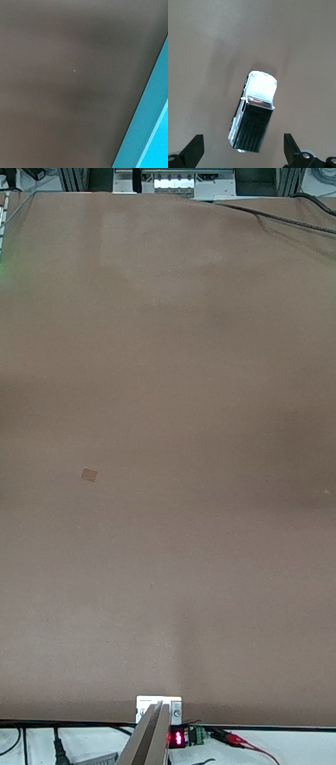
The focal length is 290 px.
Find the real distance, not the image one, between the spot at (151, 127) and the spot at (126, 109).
approximately 9.7 centimeters

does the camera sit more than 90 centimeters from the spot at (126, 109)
no

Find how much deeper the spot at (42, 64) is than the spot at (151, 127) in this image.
approximately 5.8 centimeters

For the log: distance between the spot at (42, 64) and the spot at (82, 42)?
approximately 6.8 centimeters

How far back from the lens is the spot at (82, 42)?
approximately 42.1 centimeters

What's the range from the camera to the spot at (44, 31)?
approximately 41.2 centimeters

